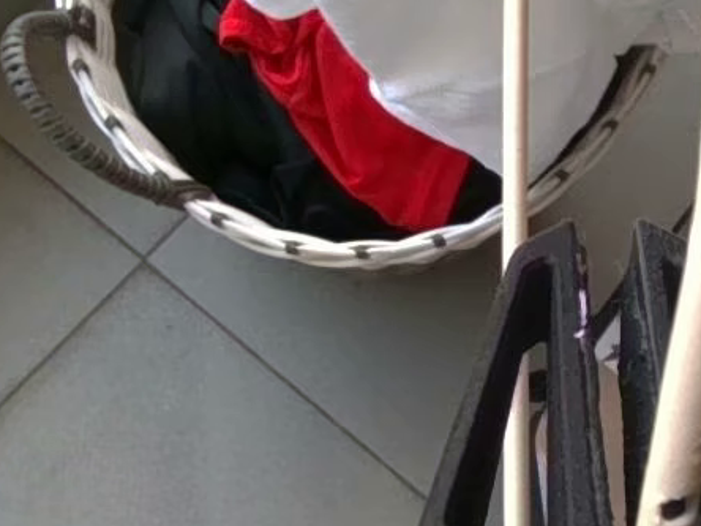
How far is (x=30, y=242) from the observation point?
934 mm

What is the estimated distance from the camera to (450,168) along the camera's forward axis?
2.043ft

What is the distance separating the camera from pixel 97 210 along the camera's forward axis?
942 mm

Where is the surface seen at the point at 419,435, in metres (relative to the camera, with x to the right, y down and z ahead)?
(0.060, 0.148, 0.875)

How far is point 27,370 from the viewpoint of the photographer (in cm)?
90.1

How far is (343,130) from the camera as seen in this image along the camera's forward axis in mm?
612

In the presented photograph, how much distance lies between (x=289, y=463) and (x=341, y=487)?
48 mm

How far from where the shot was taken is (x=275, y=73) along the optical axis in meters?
0.620

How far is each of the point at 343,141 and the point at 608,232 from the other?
17.21 inches

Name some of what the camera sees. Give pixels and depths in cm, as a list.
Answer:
- red garment (319, 98): 61.5 cm

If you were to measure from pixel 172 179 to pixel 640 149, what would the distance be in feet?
1.691

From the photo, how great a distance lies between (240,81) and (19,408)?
40.0cm

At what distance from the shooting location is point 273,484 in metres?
0.867

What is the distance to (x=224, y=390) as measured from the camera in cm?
89.1

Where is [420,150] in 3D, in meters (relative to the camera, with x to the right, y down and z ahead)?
(0.044, -0.067, 0.621)
